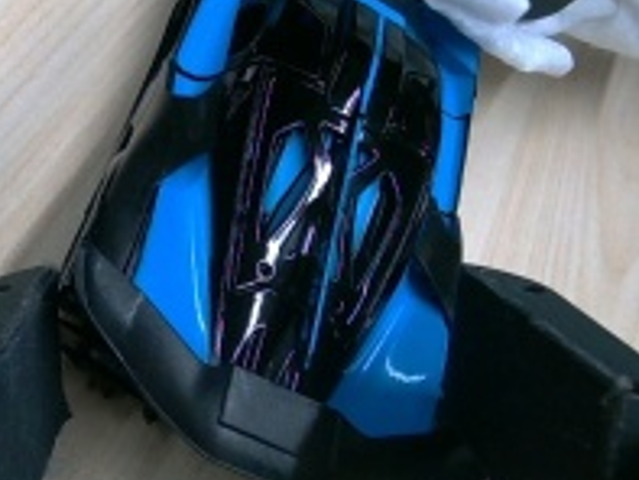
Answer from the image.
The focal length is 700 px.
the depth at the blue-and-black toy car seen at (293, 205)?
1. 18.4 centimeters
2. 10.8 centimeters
2. 10.8 centimeters
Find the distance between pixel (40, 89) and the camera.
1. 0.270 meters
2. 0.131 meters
2. 0.131 meters
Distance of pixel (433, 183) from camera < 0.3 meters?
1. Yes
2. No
1. Yes
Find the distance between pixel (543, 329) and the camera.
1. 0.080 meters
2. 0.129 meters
1. 0.080 meters
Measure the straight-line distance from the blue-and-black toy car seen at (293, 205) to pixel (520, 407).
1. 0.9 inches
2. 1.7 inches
2. 1.7 inches
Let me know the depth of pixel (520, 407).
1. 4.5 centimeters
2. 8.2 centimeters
2. 8.2 centimeters
